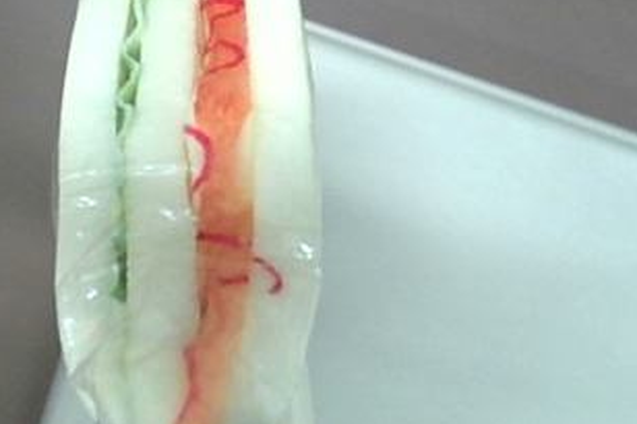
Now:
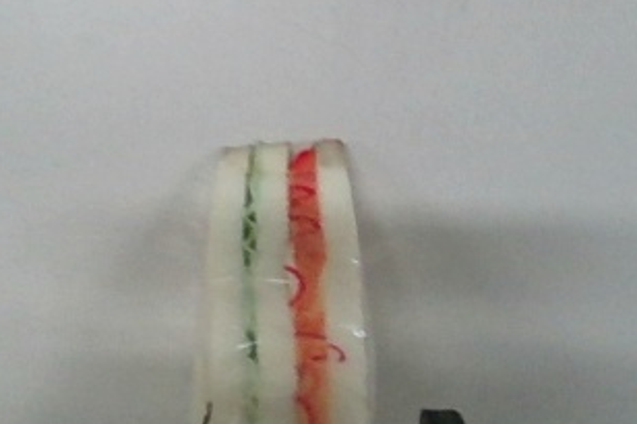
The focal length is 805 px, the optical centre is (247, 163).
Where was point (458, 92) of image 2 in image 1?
[630, 261]
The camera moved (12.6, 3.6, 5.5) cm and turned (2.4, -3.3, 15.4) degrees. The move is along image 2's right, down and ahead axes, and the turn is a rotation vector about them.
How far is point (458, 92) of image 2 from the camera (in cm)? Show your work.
In image 1: (630, 261)
Lens distortion: small
Corrected for the turn = (630, 261) rotated by (-2.4, 3.3, -15.4) degrees = (707, 183)
Disparity in x = 707 - 458 = 249 px
Pixels from centre = 707 - 247 = 460 px
Depth = (focal length × move right - pixels from centre × move ahead) / disparity = (805 × 12.6 - 460 × 5.5) / 249 = (10143 - 2530) / 249 = 7613 / 249 = 30.6 cm
